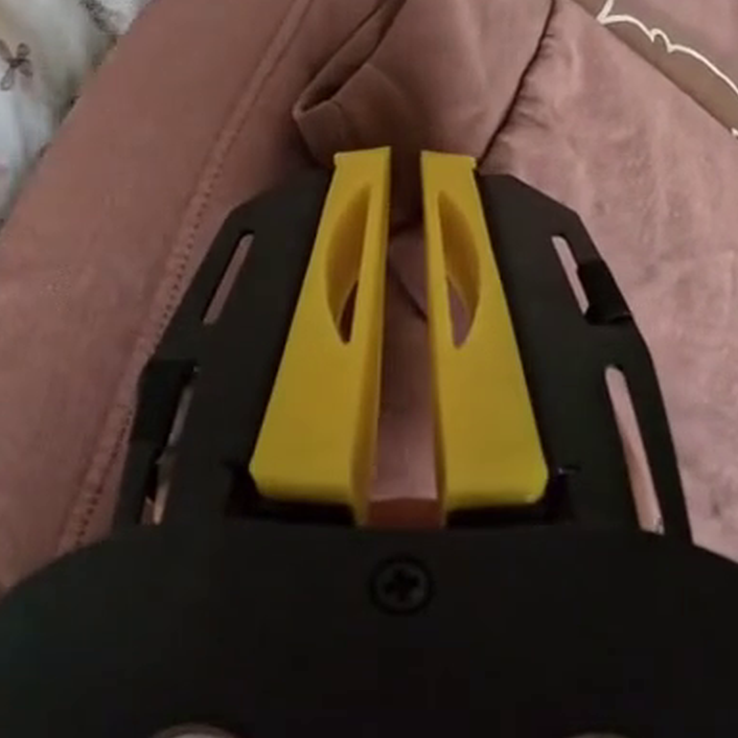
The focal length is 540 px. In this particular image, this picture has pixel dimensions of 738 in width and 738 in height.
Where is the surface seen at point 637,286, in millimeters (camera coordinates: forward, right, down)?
(242, 128, -33)

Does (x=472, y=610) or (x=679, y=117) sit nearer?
(x=472, y=610)

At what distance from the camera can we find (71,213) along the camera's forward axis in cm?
20.3

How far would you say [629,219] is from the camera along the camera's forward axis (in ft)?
0.792

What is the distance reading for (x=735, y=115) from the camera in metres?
0.263

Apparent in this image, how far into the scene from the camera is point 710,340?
0.251 m

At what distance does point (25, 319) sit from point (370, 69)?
0.598 ft

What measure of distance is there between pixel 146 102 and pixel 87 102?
0.029 meters

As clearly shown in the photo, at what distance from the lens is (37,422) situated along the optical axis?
199mm

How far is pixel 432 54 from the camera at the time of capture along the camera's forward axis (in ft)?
0.708

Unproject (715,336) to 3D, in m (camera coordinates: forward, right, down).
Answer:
(0.252, 0.178, -0.005)

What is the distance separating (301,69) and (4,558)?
0.246 metres

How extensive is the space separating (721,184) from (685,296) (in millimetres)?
74

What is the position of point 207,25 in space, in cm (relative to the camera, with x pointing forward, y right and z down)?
(21.1, -7.9, -15.3)

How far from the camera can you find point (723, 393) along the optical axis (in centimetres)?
25.2

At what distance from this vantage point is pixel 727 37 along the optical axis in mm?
264

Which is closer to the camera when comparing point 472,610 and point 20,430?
point 472,610

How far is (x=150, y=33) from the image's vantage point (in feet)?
0.682

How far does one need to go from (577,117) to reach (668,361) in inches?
5.06

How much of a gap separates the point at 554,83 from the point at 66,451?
0.894 feet

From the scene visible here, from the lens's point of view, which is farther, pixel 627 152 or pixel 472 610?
pixel 627 152
